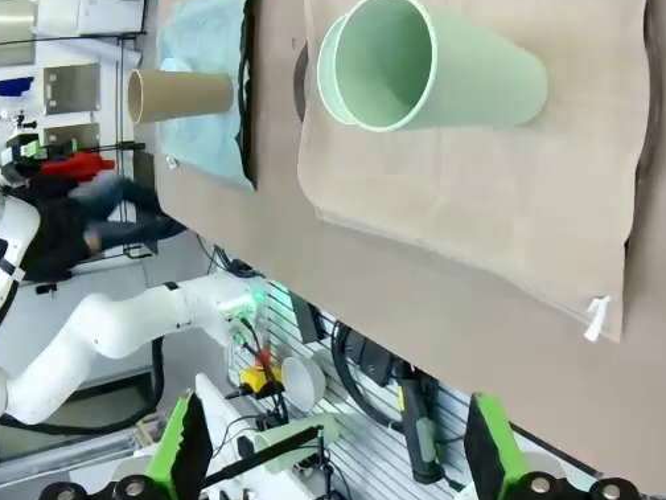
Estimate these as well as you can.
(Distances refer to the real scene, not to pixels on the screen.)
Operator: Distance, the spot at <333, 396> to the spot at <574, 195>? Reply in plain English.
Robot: The spot at <333, 396> and the spot at <574, 195> sit about 70.6 cm from each other.
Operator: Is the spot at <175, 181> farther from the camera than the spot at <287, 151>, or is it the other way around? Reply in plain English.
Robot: Comparing the spot at <175, 181> with the spot at <287, 151>, the object at greater depth is the spot at <175, 181>.
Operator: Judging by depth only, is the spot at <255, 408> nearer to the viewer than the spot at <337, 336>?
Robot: Nope
